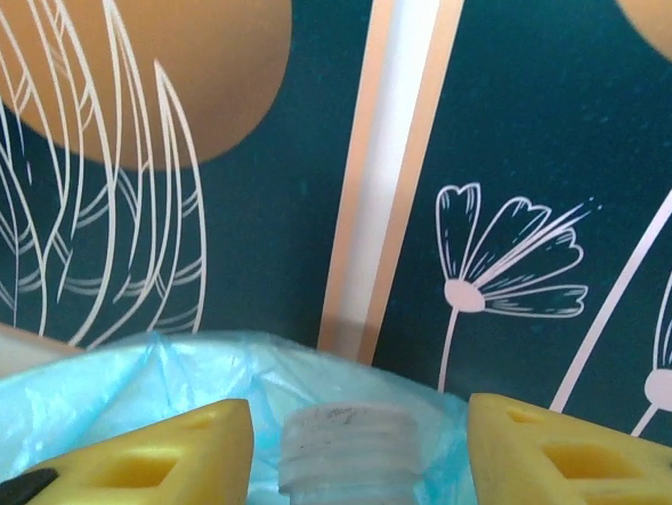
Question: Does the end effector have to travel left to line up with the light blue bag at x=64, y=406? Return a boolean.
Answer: true

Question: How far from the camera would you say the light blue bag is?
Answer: roughly 6.5 inches

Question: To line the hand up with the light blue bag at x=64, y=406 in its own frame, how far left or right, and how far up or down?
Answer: 4.3 inches to the left, then 2.1 inches down

